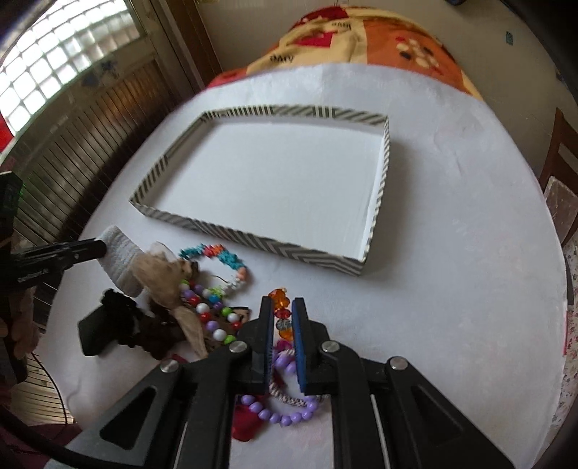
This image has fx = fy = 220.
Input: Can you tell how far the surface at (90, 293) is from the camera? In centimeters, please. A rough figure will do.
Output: 26 cm
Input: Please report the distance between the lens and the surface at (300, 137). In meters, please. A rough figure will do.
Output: 0.30 m
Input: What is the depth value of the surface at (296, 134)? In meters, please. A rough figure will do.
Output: 0.31 m
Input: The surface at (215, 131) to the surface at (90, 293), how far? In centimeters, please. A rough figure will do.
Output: 37 cm
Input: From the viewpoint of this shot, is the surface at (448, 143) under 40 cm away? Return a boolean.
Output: True
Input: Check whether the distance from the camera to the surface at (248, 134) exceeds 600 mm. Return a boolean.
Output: False
